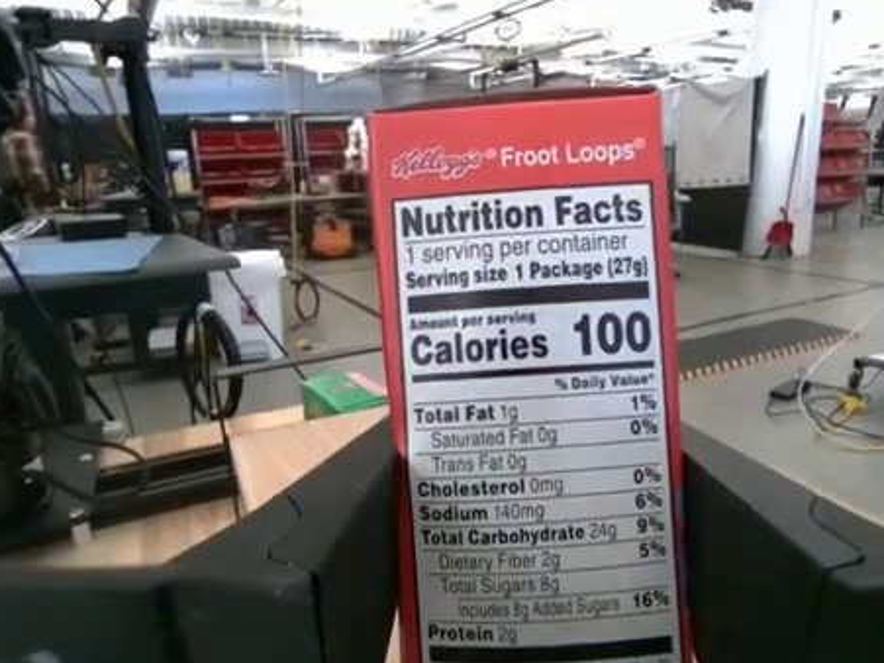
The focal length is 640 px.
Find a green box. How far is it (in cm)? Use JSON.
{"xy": [340, 393], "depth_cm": 43.6}
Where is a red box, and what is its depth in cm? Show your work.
Location: (520, 183)
Opposite edges: (390, 396), (677, 383)
Size in the image = √((677 - 390)² + (396 - 383)²) = 287 px
True size ≈ 4.0 cm
Depth = focal length · true size / size in the image = 640 · 4.0 / 287 = 8.9 cm
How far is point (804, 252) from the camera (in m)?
5.703
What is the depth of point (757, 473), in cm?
8.1
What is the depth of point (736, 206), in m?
5.657
